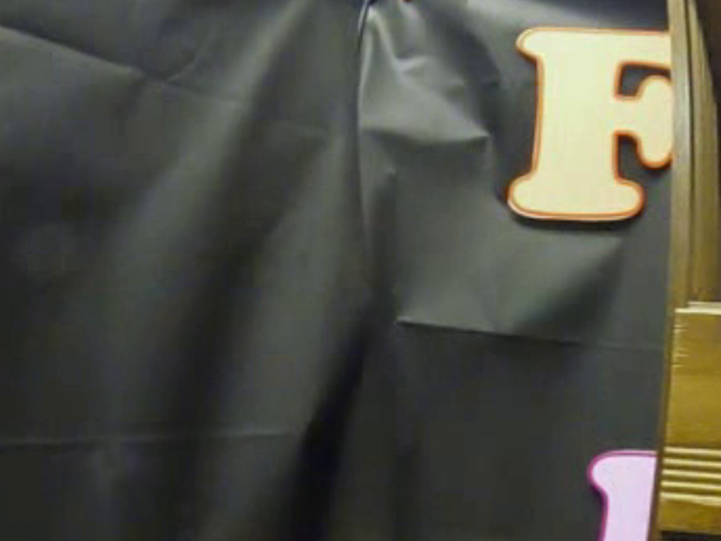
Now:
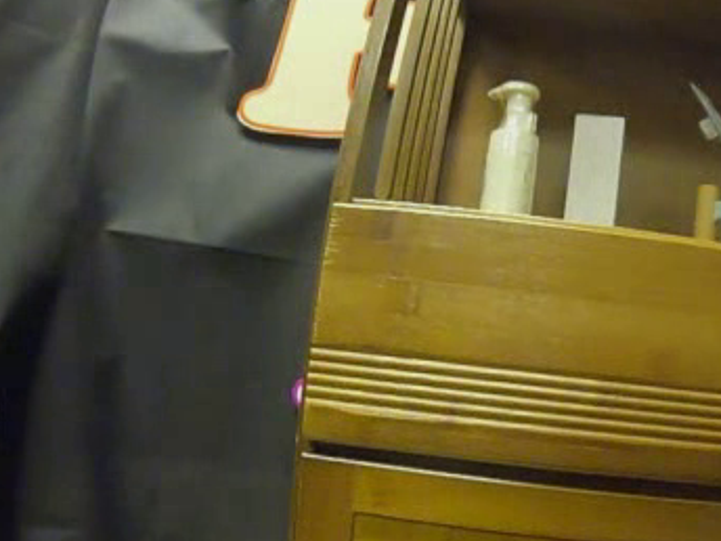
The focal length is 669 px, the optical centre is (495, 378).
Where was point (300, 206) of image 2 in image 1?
[585, 290]
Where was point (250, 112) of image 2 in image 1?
[521, 199]
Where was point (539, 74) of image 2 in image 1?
out of view
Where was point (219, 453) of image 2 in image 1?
[517, 528]
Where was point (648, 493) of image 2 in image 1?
out of view
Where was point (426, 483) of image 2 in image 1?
out of view
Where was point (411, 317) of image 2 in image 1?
out of view
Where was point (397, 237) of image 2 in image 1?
out of view
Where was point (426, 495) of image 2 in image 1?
out of view
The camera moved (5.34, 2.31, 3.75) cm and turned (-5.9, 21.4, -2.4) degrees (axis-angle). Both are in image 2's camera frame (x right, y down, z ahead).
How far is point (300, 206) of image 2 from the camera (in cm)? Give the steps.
Match in image 1: (585, 290)
Lens distortion: too large to triangulate
Depth by eye ≈ 82.0 cm
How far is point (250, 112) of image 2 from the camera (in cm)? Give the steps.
Match in image 1: (521, 199)
Lens distortion: too large to triangulate
Depth by eye ≈ 80.7 cm
